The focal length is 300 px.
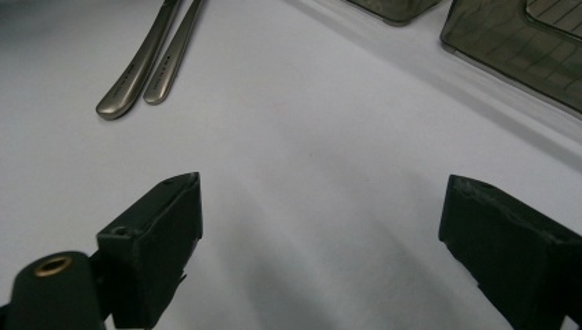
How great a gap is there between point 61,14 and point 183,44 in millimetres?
132

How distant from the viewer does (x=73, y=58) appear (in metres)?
0.205

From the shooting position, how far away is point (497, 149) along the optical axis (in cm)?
13.7

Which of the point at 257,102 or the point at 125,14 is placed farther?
the point at 125,14

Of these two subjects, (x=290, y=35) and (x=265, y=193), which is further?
(x=290, y=35)

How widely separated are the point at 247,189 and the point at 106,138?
8.8 centimetres

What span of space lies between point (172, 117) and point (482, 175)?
0.514ft

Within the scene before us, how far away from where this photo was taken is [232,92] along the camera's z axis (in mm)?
171

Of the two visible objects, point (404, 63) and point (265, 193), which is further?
point (404, 63)

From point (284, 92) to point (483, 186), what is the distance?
11.4 cm

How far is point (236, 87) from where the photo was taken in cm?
17.4

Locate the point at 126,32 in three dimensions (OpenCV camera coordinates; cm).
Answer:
(-12.0, -9.8, 21.7)

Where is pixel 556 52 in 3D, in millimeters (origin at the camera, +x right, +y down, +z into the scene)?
(121, -51, 134)

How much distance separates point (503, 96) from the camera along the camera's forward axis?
0.504ft

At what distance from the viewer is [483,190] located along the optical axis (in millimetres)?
77

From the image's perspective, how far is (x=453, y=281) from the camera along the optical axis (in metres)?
0.107

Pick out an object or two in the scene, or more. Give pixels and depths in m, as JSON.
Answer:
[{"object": "table", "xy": [309, 138], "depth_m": 0.149}]

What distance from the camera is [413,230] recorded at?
0.389ft
